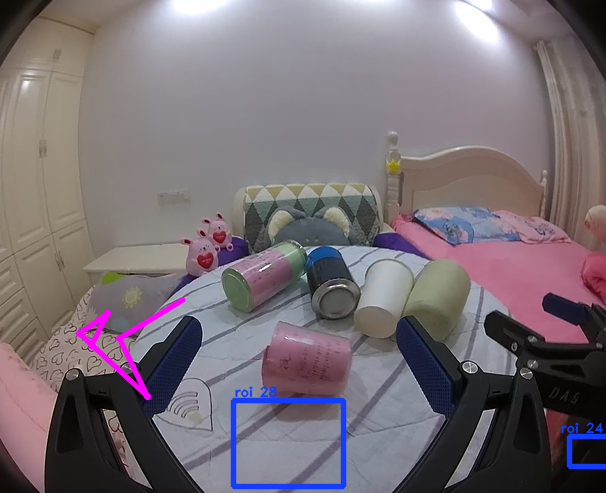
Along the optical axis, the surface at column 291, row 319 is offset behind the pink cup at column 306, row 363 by 5.2 inches.
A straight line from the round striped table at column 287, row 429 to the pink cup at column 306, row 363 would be 2.5 inches long.
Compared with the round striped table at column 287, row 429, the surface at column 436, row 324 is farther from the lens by 2.5 inches.
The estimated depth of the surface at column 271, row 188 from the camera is 46.4 inches.
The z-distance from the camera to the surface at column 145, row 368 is 2.4 inches.
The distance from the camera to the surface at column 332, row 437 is 5.5 inches.
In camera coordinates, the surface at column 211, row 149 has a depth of 45.9 inches.
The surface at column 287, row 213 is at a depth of 40.8 inches.
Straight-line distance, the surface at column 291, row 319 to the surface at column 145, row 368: 9.7 inches.
